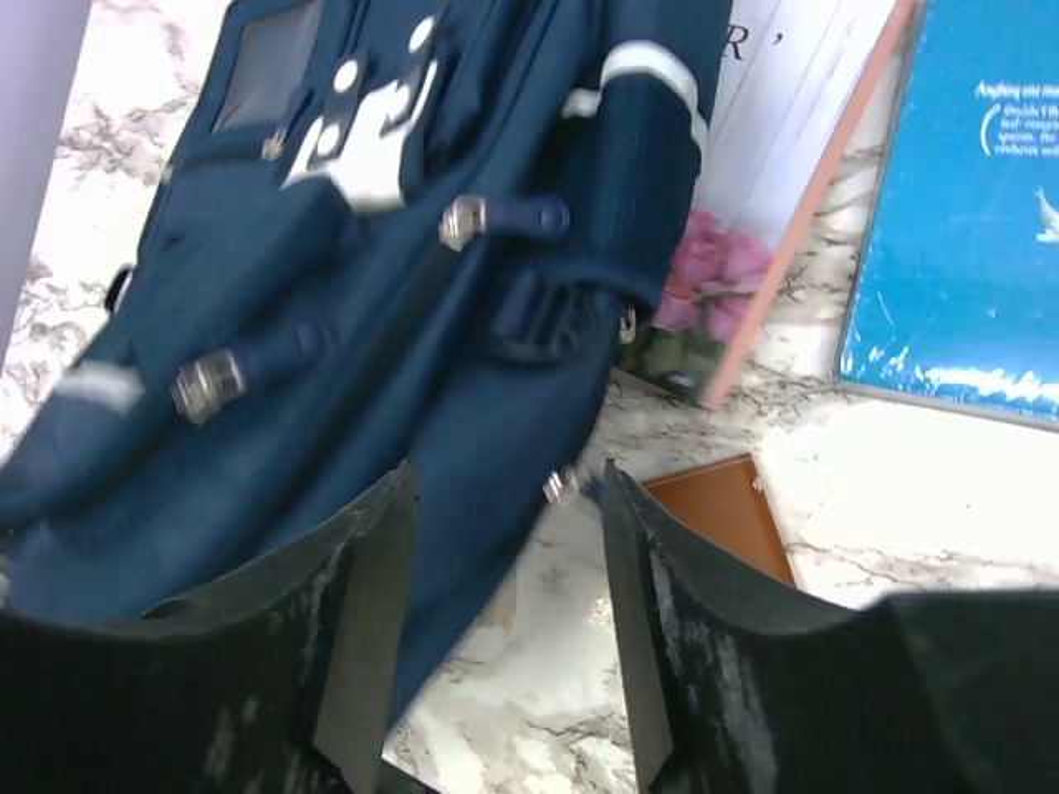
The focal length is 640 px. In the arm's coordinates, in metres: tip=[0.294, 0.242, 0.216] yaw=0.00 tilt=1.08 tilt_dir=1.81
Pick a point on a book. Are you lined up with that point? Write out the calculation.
Book: pixel (803, 65)
Where the gripper would land if it went straight down: (676, 488)
Offset right in the picture ≈ 0.076 m
Offset up in the picture ≈ 0.200 m
Picture right, in the arm's axes = (cos(yaw), sin(yaw)) = (cos(0.00), sin(0.00)) = (1.000, 0.000)
Picture up, in the arm's axes = (-sin(yaw), cos(yaw)) = (0.000, 1.000)
Move = offset right × picture right + offset up × picture up = 0.076 × (1.000, 0.000) + 0.200 × (0.000, 1.000) = (0.076, 0.200) m
Target = tip + move = (0.294, 0.242) + (0.076, 0.200) = (0.370, 0.442) m
Distance to move = √(0.076² + 0.200²) = 0.214 m
Lined up (within 0.02 m)? 0.214 ≥ 0.02, so no
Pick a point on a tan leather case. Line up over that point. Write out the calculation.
Tan leather case: pixel (718, 500)
Where the gripper would land if it went straight down: (676, 488)
Offset right in the picture ≈ 0.021 m
Offset up in the picture ≈ -0.006 m
Picture right, in the arm's axes = (cos(yaw), sin(yaw)) = (cos(0.00), sin(0.00)) = (1.000, 0.000)
Picture up, in the arm's axes = (-sin(yaw), cos(yaw)) = (0.000, 1.000)
Move = offset right × picture right + offset up × picture up = 0.021 × (1.000, 0.000) + (-0.006) × (0.000, 1.000) = (0.021, -0.006) m
Target = tip + move = (0.294, 0.242) + (0.021, -0.006) = (0.315, 0.236) m
Distance to move = √(0.021² + (-0.006)²) = 0.022 m
Lined up to begin with (within 0.02 m)? 0.022 ≥ 0.02, so no
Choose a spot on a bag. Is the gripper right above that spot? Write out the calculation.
Bag: pixel (421, 202)
Where the gripper would land if it went straight down: (676, 488)
Offset right in the picture ≈ -0.057 m
Offset up in the picture ≈ 0.102 m
Picture right, in the arm's axes = (cos(yaw), sin(yaw)) = (cos(0.00), sin(0.00)) = (1.000, 0.000)
Picture up, in the arm's axes = (-sin(yaw), cos(yaw)) = (0.000, 1.000)
Move = offset right × picture right + offset up × picture up = -0.057 × (1.000, 0.000) + 0.102 × (0.000, 1.000) = (-0.057, 0.102) m
Target = tip + move = (0.294, 0.242) + (-0.057, 0.102) = (0.237, 0.344) m
Distance to move = √((-0.057)² + 0.102²) = 0.117 m
Lined up (within 0.02 m)? 0.117 ≥ 0.02, so no
